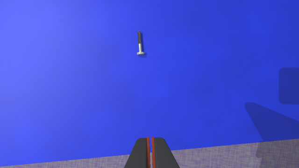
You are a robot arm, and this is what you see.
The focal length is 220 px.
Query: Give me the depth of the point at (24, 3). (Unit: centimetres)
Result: Estimated at 27.7 centimetres.
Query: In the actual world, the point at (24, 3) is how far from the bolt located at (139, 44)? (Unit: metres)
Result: It comes to 0.152 metres.
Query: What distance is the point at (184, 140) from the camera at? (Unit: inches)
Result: Estimated at 11.6 inches.
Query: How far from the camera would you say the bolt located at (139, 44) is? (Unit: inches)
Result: Estimated at 11.2 inches.
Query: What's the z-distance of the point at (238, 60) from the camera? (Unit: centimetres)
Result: I'd estimate 30.5 centimetres.
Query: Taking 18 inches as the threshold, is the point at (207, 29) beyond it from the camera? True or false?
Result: false
